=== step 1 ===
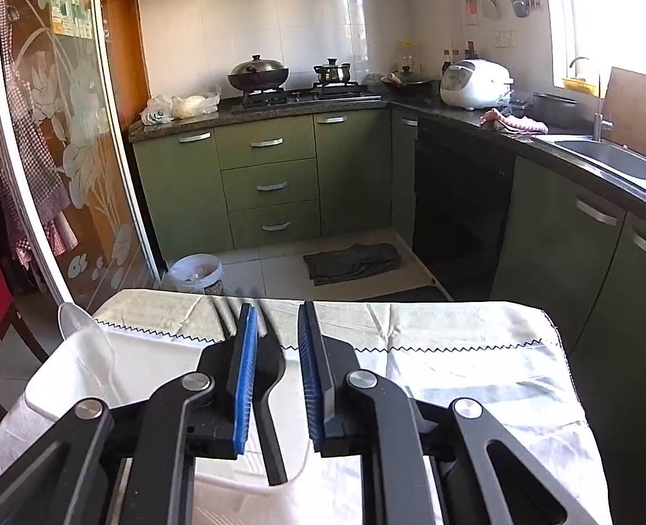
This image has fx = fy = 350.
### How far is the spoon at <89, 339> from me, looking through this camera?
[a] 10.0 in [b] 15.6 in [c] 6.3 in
[c] 6.3 in

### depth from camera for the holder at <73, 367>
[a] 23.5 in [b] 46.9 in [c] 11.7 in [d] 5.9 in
[d] 5.9 in

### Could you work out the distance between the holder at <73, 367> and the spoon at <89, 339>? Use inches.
0.8 in

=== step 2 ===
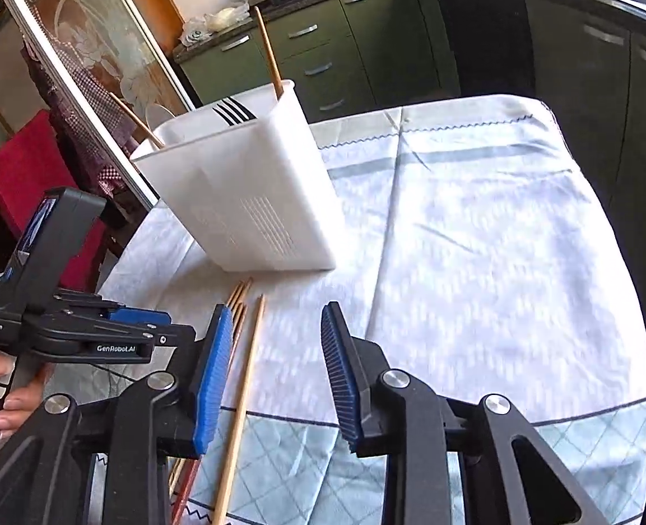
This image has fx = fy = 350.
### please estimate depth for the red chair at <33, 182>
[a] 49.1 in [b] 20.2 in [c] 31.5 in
[c] 31.5 in

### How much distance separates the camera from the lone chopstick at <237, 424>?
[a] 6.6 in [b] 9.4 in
[b] 9.4 in

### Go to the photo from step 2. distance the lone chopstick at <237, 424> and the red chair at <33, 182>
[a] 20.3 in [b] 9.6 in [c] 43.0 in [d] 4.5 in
[c] 43.0 in

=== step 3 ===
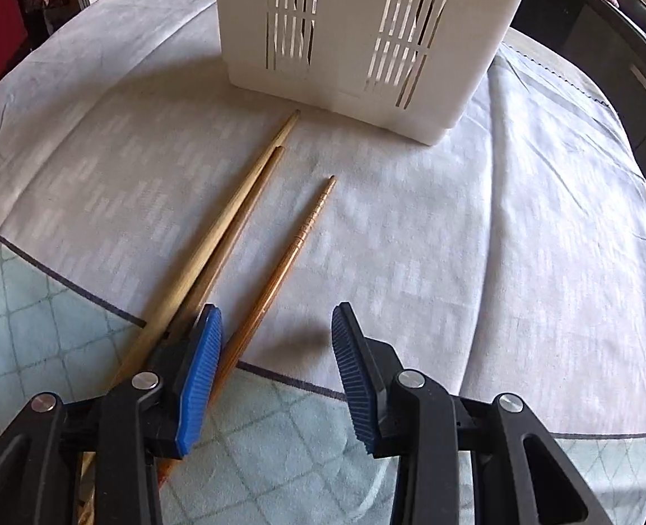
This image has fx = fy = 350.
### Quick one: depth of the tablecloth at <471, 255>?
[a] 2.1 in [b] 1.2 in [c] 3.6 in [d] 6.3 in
[d] 6.3 in

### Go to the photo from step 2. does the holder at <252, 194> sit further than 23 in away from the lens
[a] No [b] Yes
[a] No

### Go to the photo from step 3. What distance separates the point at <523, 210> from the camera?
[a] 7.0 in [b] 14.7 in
[a] 7.0 in

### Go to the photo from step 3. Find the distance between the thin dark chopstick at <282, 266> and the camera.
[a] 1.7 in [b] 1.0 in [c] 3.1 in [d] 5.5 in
[d] 5.5 in

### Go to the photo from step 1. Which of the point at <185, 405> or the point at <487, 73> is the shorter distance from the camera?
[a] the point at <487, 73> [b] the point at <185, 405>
[b] the point at <185, 405>

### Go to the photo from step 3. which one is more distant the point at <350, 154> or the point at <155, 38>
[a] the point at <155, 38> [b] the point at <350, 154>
[a] the point at <155, 38>

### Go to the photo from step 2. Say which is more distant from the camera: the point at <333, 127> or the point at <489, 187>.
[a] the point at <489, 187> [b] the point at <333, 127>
[b] the point at <333, 127>

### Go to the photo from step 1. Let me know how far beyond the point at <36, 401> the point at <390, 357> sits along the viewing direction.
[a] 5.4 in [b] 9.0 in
[b] 9.0 in

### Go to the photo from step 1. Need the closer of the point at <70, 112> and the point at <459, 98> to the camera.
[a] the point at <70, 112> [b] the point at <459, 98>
[a] the point at <70, 112>

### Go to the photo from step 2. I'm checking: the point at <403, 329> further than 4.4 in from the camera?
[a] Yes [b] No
[a] Yes

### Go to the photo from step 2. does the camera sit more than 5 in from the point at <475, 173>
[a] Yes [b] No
[a] Yes

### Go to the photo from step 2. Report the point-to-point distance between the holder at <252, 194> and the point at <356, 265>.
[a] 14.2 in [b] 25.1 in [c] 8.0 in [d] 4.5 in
[d] 4.5 in

